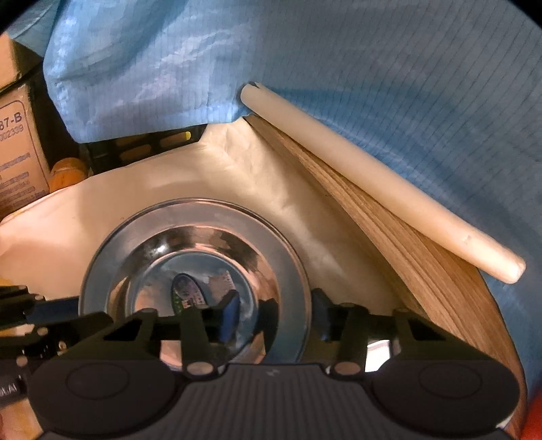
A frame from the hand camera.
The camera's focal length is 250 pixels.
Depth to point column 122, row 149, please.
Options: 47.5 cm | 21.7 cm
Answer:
21.7 cm
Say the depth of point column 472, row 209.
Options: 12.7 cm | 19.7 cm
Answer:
12.7 cm
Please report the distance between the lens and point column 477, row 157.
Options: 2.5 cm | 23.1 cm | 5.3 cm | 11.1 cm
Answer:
11.1 cm
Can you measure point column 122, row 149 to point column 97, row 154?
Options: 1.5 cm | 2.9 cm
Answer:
2.9 cm
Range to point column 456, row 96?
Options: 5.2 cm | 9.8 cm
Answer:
9.8 cm
